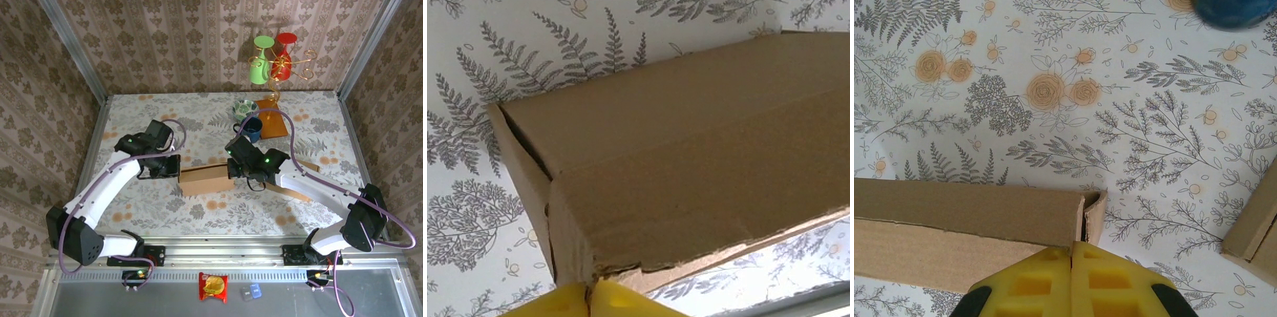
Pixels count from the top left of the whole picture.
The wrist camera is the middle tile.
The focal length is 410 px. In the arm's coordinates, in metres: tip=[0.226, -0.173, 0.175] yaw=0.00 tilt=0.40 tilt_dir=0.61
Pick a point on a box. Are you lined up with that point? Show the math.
Box: at (715, 141)
Spot straight below the gripper: (499, 153)
Offset right in the picture ≈ 0.045 m
Offset up in the picture ≈ 0.030 m
Picture right, in the arm's axes = (cos(yaw), sin(yaw)) = (cos(0.00), sin(0.00)) = (1.000, 0.000)
Picture up, in the arm's axes = (-sin(yaw), cos(yaw)) = (0.000, 1.000)
Move = offset right × picture right + offset up × picture up = 0.045 × (1.000, 0.000) + 0.030 × (0.000, 1.000) = (0.045, 0.030) m
New position = tip + move = (0.226, -0.173) + (0.045, 0.030) = (0.271, -0.143) m
Length of the move = √(0.045² + 0.030²) = 0.054 m
Lined up (within 0.02 m)? 0.054 ≥ 0.02, so no
